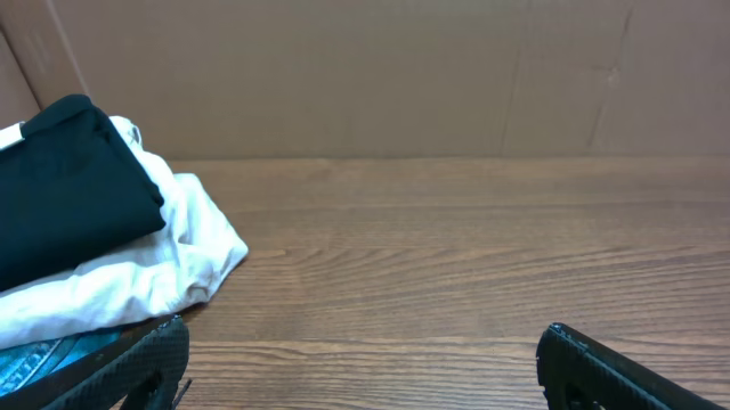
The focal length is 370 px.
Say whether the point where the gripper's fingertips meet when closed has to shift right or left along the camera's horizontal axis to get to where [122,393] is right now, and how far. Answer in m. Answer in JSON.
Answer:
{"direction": "left", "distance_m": 0.046}

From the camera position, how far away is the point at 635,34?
0.52 metres

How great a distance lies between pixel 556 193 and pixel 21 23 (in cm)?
80.0

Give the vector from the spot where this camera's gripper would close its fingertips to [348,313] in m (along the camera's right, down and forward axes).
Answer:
(-0.015, 0.061, 0.230)

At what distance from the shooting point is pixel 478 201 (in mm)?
493

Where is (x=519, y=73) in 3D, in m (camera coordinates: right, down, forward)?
(0.230, -0.198, 0.552)

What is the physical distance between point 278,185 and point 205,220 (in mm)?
179

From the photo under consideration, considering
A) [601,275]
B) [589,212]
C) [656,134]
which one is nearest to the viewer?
[601,275]

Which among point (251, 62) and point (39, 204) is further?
point (251, 62)

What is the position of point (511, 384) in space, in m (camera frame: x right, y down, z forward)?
(0.104, 0.128, 0.264)

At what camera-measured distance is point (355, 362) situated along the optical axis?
281 mm

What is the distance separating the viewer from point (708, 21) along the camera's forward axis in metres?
0.51

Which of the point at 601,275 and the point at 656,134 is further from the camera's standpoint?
the point at 656,134

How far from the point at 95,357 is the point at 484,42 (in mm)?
575

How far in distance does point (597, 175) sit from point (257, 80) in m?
0.53

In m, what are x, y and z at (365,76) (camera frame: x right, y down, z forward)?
(-0.001, -0.194, 0.558)

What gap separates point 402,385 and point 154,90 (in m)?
0.56

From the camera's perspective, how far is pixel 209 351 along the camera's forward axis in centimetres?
29.1

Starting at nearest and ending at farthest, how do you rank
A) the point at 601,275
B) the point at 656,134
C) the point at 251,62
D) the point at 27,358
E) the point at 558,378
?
the point at 558,378 < the point at 27,358 < the point at 601,275 < the point at 251,62 < the point at 656,134

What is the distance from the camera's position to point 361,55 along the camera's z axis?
1.776ft

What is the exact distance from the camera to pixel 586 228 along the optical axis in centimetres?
43.4

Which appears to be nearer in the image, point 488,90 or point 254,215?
point 254,215

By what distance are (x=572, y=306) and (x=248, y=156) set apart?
20.41 inches

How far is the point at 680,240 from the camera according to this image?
409mm

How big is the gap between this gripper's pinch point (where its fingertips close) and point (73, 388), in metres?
0.06

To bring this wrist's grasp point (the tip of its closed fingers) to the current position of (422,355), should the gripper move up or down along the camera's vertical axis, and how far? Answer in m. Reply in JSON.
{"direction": "down", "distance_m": 0.083}

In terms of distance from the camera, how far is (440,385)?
10.42 inches
